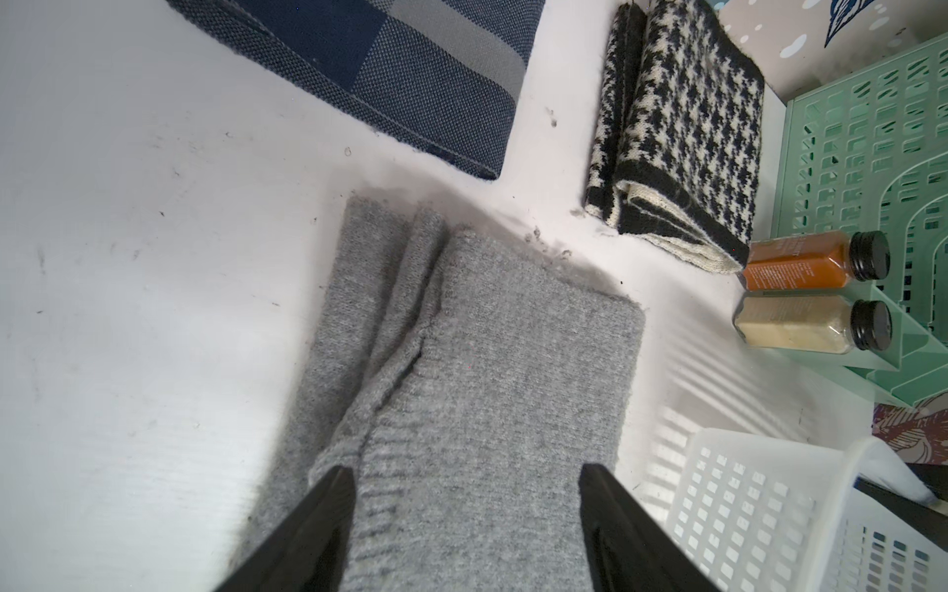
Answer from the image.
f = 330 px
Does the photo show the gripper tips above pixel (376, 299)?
No.
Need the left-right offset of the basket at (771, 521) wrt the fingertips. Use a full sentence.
Laterally, the basket at (771, 521) lies away from the gripper tips by 8 inches to the right.
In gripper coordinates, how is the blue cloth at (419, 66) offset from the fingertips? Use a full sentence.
I can touch the blue cloth at (419, 66) with my fingertips by moving 1 inch to the left, 4 inches up and 8 inches forward.
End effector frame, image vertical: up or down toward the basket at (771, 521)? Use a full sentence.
To aim directly at the basket at (771, 521), the end effector must shift, in its own camera frame, down.
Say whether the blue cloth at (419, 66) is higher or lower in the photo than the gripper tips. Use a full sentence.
The blue cloth at (419, 66) is higher in the photo.
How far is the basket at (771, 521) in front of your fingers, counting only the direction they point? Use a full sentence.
The fingertips would draw level with the basket at (771, 521) after a forward move of 3 inches.
